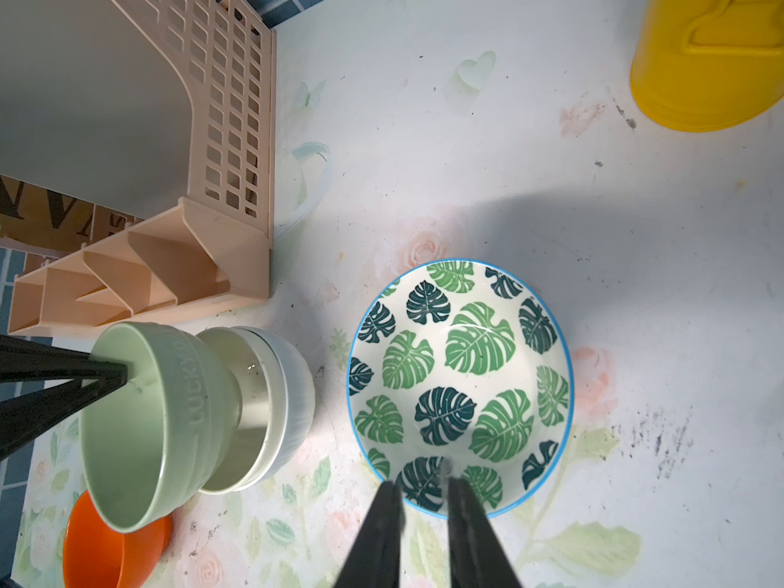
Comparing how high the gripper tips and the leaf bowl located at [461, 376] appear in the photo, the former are lower.
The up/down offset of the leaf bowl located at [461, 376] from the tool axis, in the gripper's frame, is 52 millimetres down.
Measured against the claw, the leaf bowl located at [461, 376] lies right.
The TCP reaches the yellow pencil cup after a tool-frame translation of 152 millimetres right, 119 millimetres up and 139 millimetres forward.
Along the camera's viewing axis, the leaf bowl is 222 millimetres out.
